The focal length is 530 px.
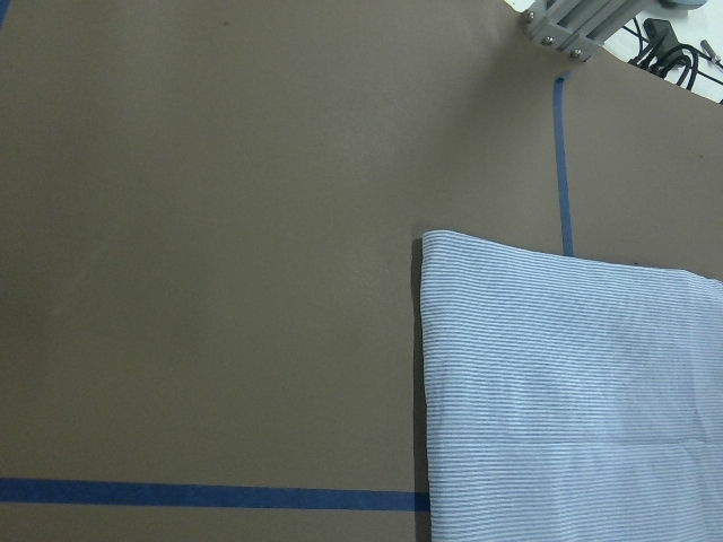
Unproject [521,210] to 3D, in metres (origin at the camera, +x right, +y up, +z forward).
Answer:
(0.120, 0.048, 0.396)

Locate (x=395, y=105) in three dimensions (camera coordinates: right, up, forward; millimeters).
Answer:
(24, 121, 376)

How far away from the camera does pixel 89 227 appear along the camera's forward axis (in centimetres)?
27.1

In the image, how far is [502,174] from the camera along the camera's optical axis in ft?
1.307

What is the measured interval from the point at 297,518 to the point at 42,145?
235mm

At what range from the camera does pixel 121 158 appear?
28.8 cm

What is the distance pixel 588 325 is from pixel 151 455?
0.992 feet

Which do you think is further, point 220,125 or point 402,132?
point 402,132

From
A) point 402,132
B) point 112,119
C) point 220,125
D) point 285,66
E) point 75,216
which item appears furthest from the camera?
point 402,132

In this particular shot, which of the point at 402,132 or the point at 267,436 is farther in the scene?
the point at 402,132

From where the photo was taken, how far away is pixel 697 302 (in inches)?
17.32

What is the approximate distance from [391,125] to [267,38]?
0.100m

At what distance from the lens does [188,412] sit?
26.4 cm

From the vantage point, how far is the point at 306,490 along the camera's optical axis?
27.6 centimetres

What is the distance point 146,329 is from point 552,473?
262mm

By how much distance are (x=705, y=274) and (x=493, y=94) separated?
0.249m

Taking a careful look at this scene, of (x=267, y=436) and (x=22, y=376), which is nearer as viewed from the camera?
(x=22, y=376)

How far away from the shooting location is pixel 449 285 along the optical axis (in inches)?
13.60

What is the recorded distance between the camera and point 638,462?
0.370 metres

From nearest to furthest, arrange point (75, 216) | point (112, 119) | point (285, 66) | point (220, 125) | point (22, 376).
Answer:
point (22, 376), point (75, 216), point (112, 119), point (220, 125), point (285, 66)

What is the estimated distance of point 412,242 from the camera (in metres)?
0.349

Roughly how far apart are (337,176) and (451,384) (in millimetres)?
150

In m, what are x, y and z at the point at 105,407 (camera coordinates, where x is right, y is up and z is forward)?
(-0.123, -0.064, 0.251)
